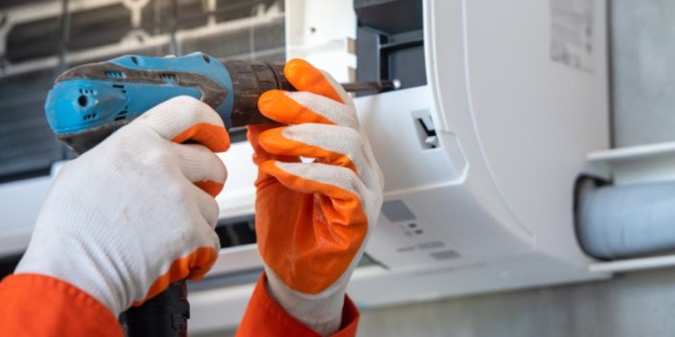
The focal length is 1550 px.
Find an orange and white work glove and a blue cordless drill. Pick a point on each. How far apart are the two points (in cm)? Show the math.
Orange and white work glove: pixel (135, 207), depth ≈ 115.9 cm
Blue cordless drill: pixel (151, 86), depth ≈ 121.3 cm
Offset in the image plane ≈ 9.4 cm
Depth offset = 121.3 − 115.9 = 5.4 cm
Straight-line distance = √(offset in the image plane² + depth offset²) = √(9.4² + 5.4²) = 10.8 cm
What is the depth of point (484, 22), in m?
1.463
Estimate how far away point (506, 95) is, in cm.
149.6
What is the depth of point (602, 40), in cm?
168.8
